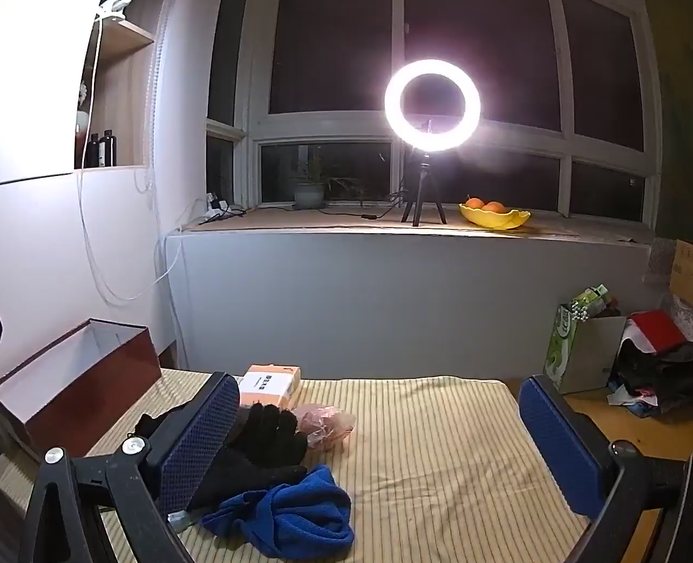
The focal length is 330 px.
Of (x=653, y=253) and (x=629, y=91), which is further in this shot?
(x=629, y=91)

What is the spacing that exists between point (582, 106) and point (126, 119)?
1.990m

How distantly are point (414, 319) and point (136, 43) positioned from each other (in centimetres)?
111.3

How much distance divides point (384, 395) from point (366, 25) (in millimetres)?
1576

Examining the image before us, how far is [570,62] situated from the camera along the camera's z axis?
1.174m

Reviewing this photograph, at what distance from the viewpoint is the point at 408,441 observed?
0.398 m

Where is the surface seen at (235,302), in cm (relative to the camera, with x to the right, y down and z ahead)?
(-30.7, 5.8, 88.1)

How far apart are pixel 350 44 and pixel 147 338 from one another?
4.837 ft

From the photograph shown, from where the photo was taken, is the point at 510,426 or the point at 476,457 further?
the point at 510,426

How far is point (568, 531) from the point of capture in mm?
215

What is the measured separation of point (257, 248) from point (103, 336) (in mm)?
442

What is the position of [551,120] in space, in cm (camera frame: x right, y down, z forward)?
(102.0, -82.5, 130.8)

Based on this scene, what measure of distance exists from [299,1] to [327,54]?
14.79 inches

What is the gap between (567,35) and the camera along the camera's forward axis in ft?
3.663

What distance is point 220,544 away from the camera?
0.242 metres

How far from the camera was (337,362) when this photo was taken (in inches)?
35.61

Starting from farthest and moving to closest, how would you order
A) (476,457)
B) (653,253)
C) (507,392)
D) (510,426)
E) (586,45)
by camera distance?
1. (586,45)
2. (653,253)
3. (507,392)
4. (510,426)
5. (476,457)

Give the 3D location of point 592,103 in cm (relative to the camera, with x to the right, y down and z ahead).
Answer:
(128.8, -96.2, 123.0)

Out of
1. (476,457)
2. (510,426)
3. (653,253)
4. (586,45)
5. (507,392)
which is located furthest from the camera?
(586,45)

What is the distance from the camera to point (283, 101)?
138.5 cm

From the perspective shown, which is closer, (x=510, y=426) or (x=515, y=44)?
(x=510, y=426)

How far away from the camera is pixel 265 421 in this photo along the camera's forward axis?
0.372 metres

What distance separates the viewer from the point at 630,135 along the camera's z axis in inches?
48.93
